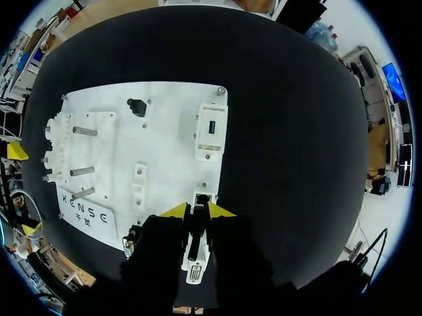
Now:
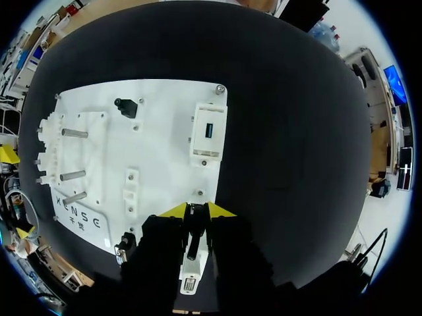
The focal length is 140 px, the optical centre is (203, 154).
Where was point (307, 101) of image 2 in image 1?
[302, 99]
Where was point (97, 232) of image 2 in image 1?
[104, 227]
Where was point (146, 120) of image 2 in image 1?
[154, 119]
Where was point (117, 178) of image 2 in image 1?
[126, 173]
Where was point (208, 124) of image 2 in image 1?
[211, 122]
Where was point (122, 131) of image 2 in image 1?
[131, 129]
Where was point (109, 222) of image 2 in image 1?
[117, 217]
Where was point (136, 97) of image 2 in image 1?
[145, 98]
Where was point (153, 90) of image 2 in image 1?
[160, 91]
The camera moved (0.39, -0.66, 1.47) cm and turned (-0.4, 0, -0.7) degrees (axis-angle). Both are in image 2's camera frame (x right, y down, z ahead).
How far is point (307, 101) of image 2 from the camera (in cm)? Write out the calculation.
Same point in image 1: (302, 99)
Lens distortion: too large to triangulate
Depth ~ 14.6 cm
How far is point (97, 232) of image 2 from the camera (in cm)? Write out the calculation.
Same point in image 1: (104, 227)
Lens distortion: too large to triangulate
Depth ~ 13.8 cm
